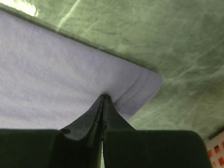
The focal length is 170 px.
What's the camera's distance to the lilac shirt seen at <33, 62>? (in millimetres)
124 mm, roughly.
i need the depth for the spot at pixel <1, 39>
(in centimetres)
Looks like 11.1 cm.
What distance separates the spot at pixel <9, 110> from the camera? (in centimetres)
15.7 cm, roughly.
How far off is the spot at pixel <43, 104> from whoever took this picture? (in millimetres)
The camera is 155 mm from the spot at pixel <43, 104>.
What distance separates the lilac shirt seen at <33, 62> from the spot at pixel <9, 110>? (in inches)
I'd say 2.5 in.
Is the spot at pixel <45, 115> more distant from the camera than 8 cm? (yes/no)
yes
